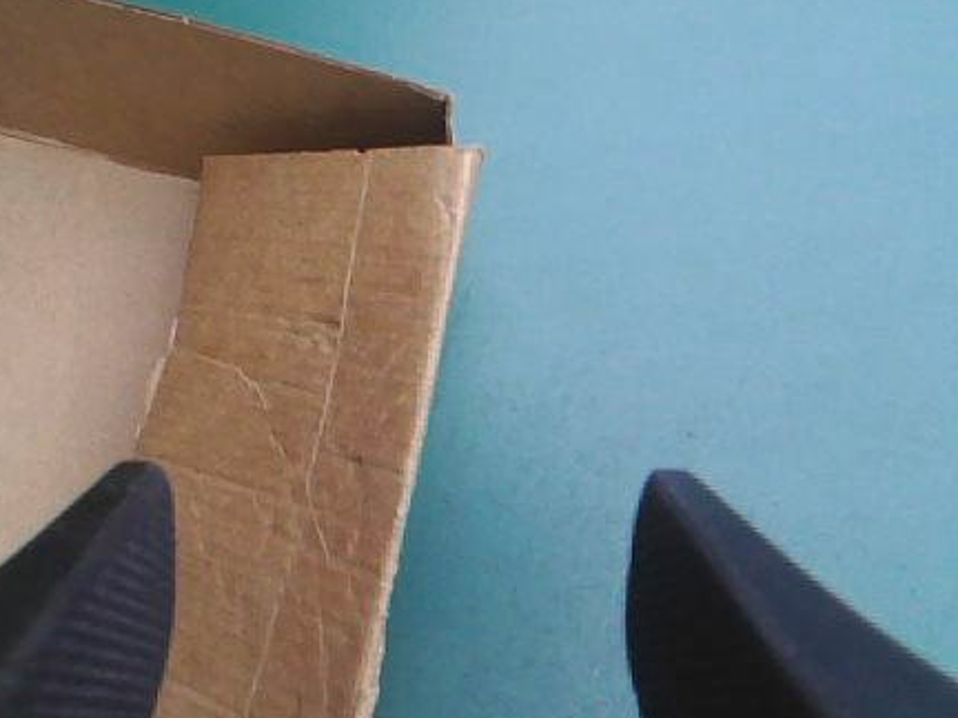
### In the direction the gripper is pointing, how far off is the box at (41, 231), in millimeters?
223 millimeters from the fingertips.

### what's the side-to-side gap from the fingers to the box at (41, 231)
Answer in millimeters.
Approximately 112 millimeters left.

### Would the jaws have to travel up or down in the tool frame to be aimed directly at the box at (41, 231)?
Shift down.

